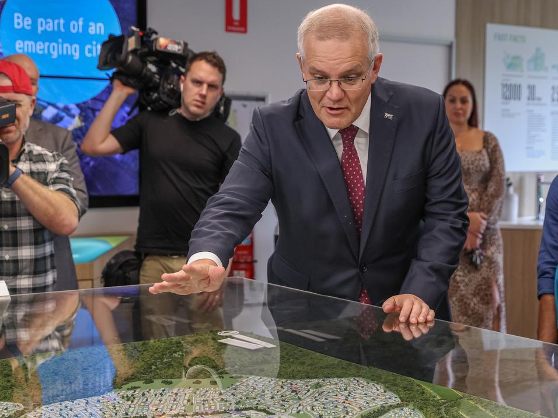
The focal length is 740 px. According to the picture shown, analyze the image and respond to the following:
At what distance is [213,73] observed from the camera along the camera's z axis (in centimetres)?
319

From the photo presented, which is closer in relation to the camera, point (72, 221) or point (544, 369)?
point (544, 369)

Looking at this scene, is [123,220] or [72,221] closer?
[72,221]

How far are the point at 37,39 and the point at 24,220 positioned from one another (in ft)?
6.85

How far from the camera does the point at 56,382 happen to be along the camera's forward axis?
1.32m

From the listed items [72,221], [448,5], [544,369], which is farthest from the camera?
[448,5]

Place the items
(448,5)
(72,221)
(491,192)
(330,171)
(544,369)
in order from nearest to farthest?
(544,369), (330,171), (72,221), (491,192), (448,5)

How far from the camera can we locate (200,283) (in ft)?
5.34

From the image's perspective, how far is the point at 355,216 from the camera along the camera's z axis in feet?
6.44

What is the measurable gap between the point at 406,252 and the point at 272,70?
2982 millimetres

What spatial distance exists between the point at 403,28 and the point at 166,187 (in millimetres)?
2732

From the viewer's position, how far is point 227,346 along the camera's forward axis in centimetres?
154

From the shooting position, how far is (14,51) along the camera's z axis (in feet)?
13.1

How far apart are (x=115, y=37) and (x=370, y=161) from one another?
177 centimetres

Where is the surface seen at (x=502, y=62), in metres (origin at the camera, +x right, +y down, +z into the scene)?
(1.74, -1.14, 5.69)

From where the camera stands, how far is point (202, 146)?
3308 millimetres

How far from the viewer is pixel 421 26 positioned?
17.6 feet

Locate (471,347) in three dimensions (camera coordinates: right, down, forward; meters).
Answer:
(0.36, 0.26, 1.39)

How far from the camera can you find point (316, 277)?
79.0 inches

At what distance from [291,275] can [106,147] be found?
5.36 feet

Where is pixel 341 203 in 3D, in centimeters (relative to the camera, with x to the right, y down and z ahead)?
(16, -2, 192)

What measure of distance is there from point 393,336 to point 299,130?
691mm

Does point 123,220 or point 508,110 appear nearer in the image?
point 123,220
